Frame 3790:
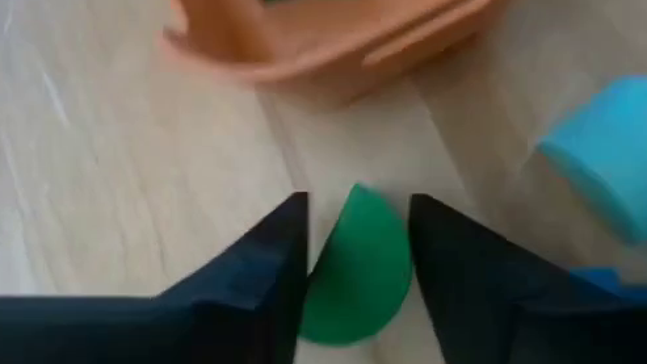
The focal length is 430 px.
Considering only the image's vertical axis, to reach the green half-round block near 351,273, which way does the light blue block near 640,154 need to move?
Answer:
Down.
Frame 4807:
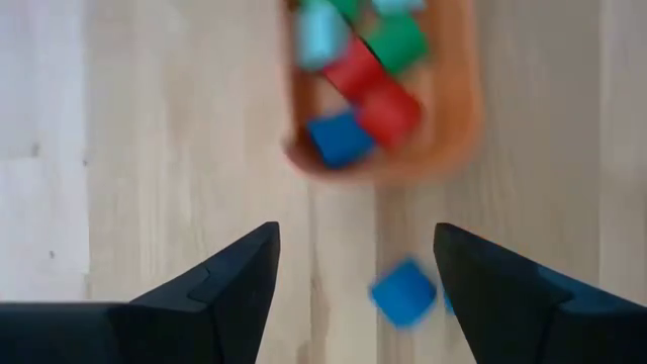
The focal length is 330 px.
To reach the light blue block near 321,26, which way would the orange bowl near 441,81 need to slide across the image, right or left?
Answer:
Left.
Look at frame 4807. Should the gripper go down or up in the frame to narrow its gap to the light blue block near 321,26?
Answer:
Up.
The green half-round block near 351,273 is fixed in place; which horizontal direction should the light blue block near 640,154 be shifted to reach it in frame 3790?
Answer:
Left.
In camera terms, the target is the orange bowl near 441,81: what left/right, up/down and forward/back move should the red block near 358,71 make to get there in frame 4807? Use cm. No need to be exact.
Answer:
6 centimeters right / 0 centimeters down / 1 centimeter forward.
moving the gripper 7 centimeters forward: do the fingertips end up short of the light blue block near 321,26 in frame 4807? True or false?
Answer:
True.
